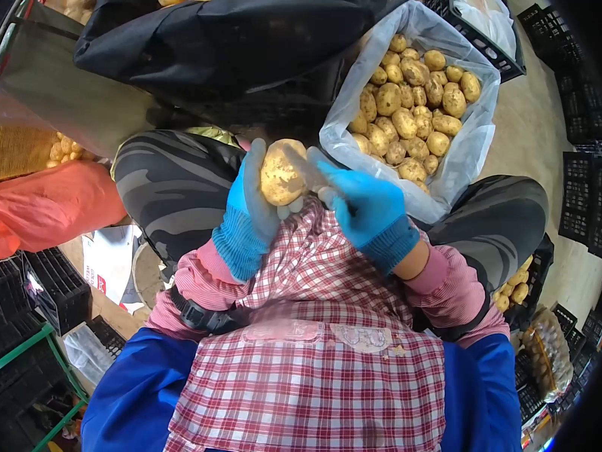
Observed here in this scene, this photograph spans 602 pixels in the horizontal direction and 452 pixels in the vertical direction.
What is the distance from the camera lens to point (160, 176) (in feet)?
0.809

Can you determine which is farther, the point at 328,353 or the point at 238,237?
the point at 238,237

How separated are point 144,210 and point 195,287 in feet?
0.407

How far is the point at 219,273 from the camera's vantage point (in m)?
0.271

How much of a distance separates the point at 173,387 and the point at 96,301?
1248 mm

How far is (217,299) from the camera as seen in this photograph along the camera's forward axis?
277 millimetres

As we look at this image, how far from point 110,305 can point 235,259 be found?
112.2cm

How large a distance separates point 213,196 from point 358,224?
0.192 meters

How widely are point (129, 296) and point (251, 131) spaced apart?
29.14 inches

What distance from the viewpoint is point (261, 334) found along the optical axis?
19.9cm

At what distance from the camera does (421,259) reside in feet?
0.810

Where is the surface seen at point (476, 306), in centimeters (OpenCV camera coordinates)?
(23.9, 10.6, 22.9)

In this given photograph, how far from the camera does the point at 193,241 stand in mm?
287

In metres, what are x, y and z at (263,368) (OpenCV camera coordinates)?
(-0.027, 0.117, 0.163)

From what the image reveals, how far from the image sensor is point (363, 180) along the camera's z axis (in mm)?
250

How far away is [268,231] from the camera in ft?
0.932

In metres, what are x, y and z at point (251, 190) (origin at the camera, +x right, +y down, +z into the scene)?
(-0.056, -0.040, 0.254)

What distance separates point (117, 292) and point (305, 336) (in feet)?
3.609

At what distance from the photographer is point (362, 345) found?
18.8 centimetres
